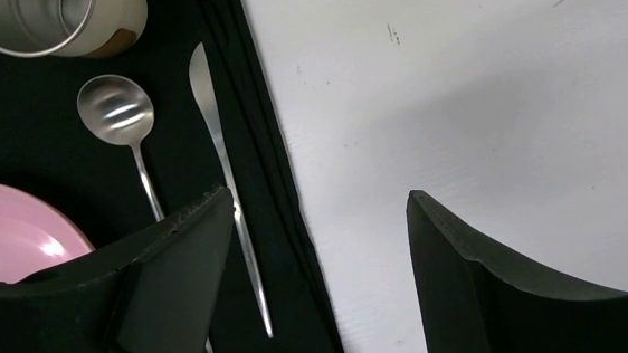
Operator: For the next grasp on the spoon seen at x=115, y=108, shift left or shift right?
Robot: left
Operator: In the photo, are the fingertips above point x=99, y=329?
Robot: yes
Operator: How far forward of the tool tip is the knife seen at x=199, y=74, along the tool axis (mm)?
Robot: 155mm
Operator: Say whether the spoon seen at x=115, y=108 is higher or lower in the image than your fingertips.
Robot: higher
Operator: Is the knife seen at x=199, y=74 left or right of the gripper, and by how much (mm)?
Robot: 91mm to the left
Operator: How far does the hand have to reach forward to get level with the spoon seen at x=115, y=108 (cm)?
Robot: 12.5cm
